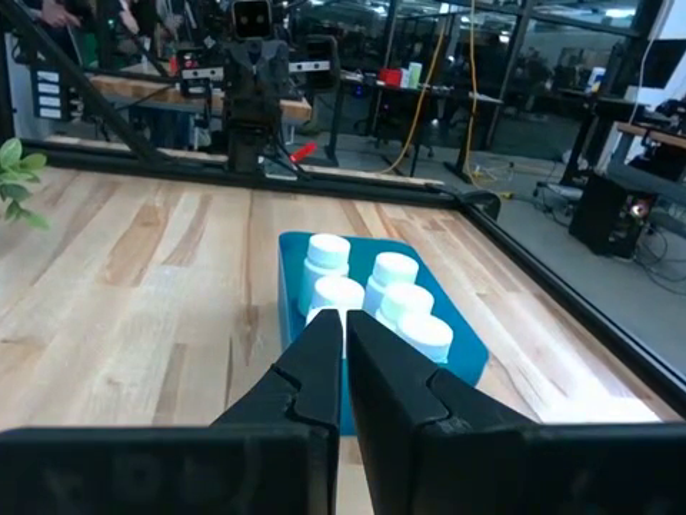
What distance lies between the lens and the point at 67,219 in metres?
0.516

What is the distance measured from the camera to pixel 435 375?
73 millimetres

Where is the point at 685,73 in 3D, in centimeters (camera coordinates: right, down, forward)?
(270.9, -145.8, 384.9)

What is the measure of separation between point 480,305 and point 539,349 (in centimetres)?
7.9

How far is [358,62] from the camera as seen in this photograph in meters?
4.528

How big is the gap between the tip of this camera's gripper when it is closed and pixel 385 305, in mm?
225

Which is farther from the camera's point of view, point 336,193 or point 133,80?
point 133,80

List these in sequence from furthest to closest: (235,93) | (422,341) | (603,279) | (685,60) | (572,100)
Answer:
1. (572,100)
2. (685,60)
3. (603,279)
4. (235,93)
5. (422,341)

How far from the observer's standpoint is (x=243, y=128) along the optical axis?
698mm

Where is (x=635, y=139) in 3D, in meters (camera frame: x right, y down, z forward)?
(2.227, -0.902, 3.686)

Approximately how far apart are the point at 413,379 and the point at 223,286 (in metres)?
0.394

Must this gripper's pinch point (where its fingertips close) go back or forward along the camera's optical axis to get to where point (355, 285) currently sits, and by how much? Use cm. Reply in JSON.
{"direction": "forward", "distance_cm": 22.6}

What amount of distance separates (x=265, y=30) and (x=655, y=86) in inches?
165.13

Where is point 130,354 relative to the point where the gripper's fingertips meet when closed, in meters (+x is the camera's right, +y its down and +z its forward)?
(-0.159, 0.053, 0.223)

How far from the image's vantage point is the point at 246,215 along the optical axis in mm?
624

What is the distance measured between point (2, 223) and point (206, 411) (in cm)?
36.0

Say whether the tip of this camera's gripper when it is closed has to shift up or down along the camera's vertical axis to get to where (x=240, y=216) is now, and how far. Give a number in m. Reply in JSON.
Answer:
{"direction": "up", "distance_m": 0.073}

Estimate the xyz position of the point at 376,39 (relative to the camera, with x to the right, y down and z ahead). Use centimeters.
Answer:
(31.6, -208.8, 445.5)

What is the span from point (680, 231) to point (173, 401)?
3.785 meters

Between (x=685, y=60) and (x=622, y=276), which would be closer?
(x=622, y=276)

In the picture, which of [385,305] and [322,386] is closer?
[322,386]

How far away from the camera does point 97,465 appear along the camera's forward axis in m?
0.032

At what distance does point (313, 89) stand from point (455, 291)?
0.289 meters

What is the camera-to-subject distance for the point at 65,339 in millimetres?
333

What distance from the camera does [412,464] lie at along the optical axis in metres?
0.064

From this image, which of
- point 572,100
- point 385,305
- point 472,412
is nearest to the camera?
point 472,412

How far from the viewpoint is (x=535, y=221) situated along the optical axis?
156.20 inches
